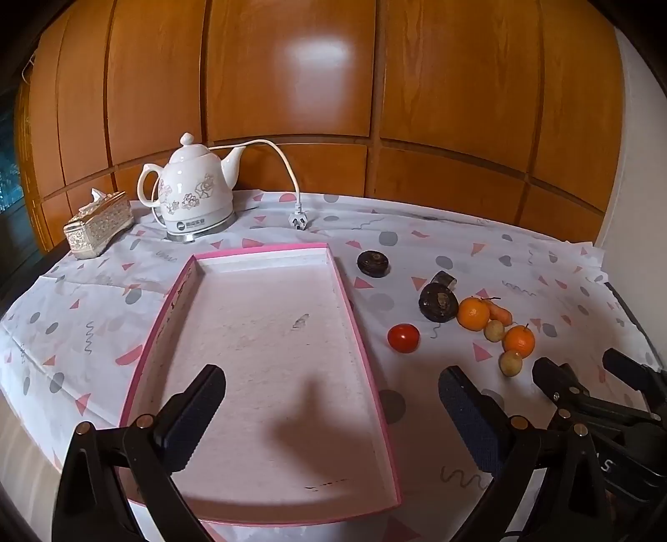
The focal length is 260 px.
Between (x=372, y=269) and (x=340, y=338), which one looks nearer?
(x=340, y=338)

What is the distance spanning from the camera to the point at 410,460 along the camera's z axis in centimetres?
14.9

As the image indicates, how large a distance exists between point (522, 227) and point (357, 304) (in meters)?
0.55

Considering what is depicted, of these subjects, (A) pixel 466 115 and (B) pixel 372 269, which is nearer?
(B) pixel 372 269

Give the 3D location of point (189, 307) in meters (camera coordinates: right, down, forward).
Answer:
(-0.166, 0.021, 0.267)

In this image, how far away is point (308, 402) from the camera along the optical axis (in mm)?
186

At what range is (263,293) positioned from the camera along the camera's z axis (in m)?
0.29

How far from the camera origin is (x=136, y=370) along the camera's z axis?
0.16m

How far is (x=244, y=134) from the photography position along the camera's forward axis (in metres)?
0.46

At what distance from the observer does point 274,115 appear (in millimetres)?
436

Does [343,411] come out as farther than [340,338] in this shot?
No

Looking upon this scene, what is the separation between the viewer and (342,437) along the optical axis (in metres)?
0.16

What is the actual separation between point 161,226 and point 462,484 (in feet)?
2.15

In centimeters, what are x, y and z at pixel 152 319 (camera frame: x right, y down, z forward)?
(-21.4, 3.5, 25.2)

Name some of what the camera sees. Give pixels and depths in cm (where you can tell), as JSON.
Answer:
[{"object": "red tomato", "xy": [402, 338], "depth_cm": 22.8}, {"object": "white floral kettle", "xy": [196, 195], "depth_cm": 37.9}, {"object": "shallow pink-rimmed box", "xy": [362, 358], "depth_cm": 18.8}, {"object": "silver tissue box", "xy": [98, 227]}]

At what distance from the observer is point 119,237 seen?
0.45 meters

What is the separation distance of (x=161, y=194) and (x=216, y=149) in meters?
0.20

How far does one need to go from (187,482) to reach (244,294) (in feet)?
0.70
